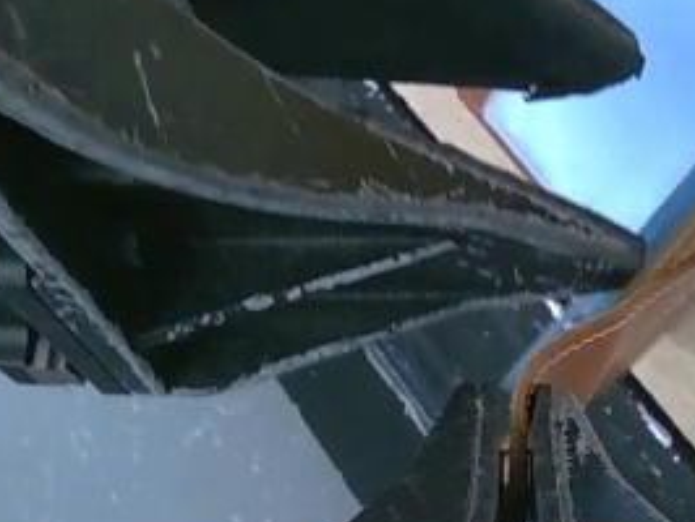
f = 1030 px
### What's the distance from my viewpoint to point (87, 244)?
I'd estimate 5.0 inches.

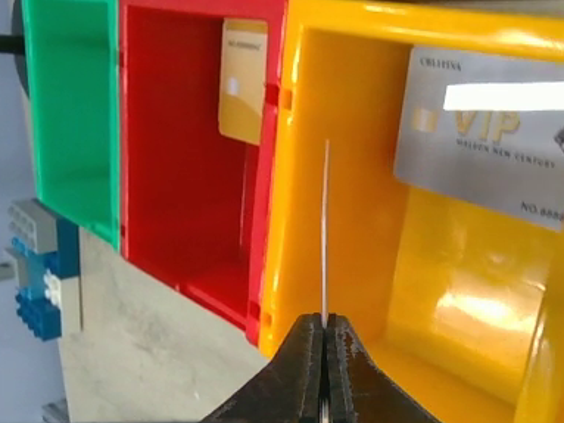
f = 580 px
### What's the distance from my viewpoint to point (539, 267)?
I'd estimate 8.8 inches.

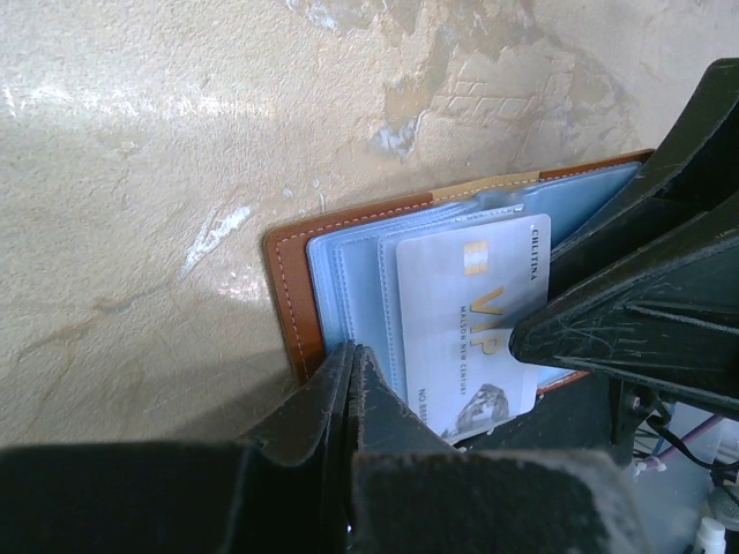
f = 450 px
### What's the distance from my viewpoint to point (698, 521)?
I'd estimate 23.7 inches.

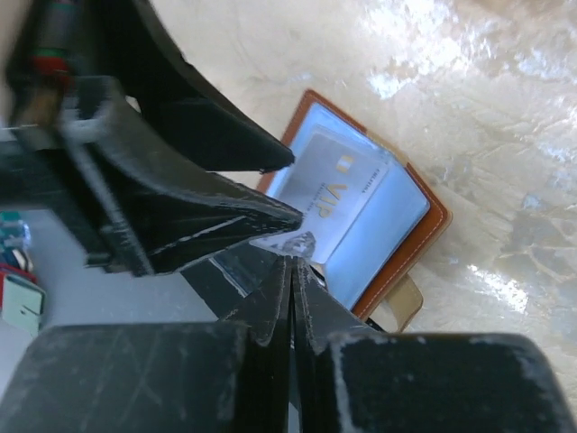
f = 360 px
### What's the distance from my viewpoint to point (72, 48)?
I'd estimate 3.9 inches.

